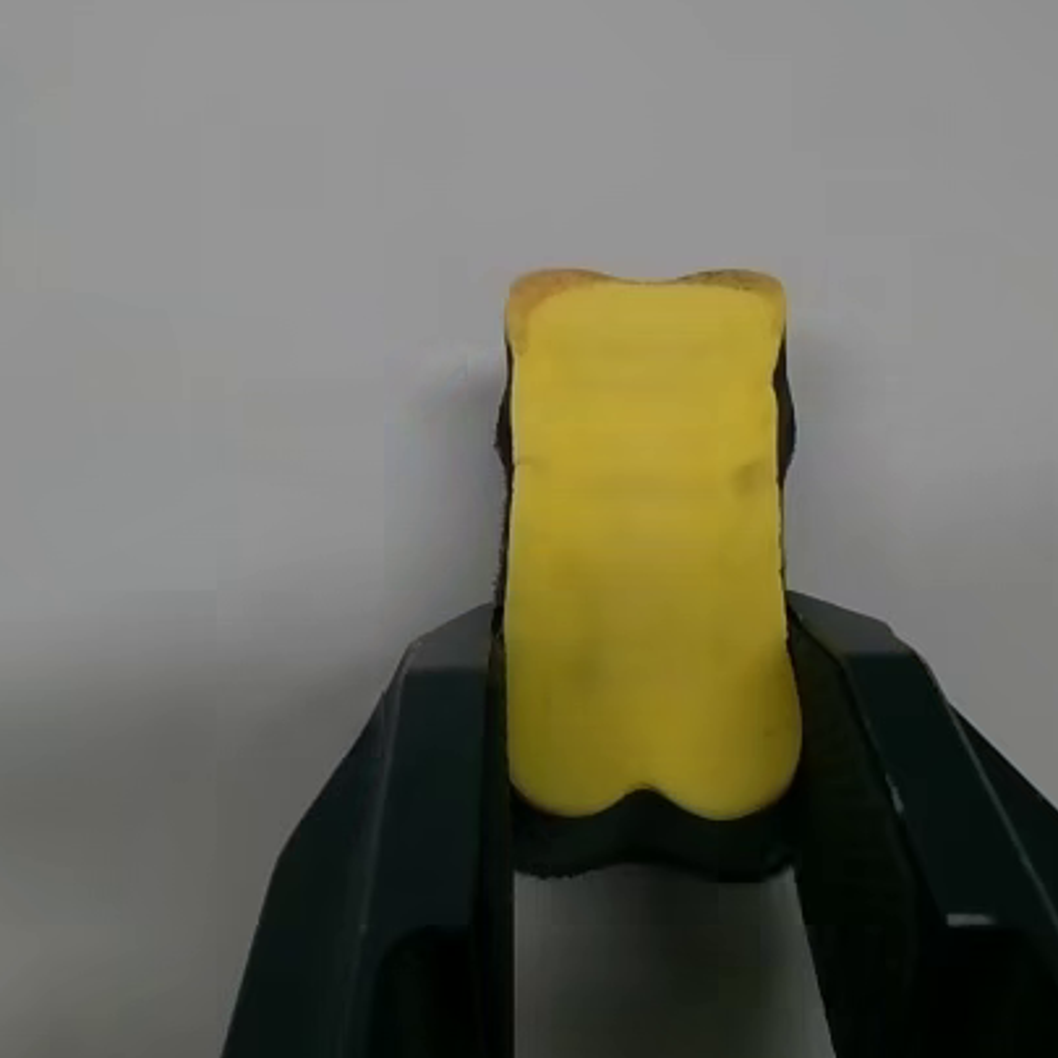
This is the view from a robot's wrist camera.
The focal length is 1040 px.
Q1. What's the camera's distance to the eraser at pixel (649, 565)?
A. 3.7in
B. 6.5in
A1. A

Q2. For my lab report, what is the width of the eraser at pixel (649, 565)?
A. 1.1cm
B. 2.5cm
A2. B

